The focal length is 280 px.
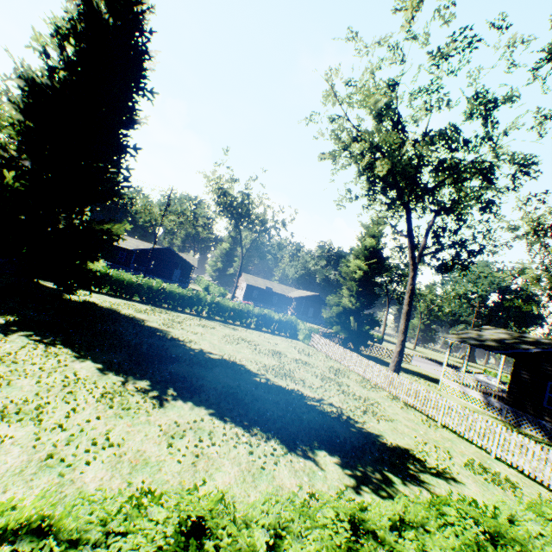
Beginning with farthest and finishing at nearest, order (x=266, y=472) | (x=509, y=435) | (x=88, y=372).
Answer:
(x=509, y=435), (x=88, y=372), (x=266, y=472)

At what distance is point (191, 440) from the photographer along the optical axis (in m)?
6.82

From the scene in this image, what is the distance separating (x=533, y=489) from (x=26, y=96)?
1102 inches

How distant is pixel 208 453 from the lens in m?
6.52

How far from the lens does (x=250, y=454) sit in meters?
6.93

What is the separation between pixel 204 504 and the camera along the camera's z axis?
279 cm

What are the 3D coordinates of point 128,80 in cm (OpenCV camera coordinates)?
(-859, -1135, 1603)

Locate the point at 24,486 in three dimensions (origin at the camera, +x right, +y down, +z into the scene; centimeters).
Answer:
(-400, 335, 439)

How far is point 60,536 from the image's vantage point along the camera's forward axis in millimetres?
2289

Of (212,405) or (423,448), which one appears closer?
(212,405)

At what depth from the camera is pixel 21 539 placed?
7.08ft

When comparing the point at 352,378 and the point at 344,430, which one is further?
the point at 352,378

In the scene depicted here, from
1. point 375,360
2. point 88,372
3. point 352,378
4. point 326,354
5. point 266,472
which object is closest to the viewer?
point 266,472

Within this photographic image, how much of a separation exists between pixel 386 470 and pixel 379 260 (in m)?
26.9

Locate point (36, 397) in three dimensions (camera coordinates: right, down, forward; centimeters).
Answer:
(-586, 297, 675)

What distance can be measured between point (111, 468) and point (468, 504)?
6.20m

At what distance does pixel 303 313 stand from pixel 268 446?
199 feet

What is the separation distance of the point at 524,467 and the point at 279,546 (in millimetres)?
13126

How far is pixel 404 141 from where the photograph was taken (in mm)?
17125

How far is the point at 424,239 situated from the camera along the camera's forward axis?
20.8m

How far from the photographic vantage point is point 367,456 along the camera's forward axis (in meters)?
8.58

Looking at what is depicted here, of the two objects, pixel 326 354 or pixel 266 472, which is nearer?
pixel 266 472

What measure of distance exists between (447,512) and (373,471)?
14.7 ft
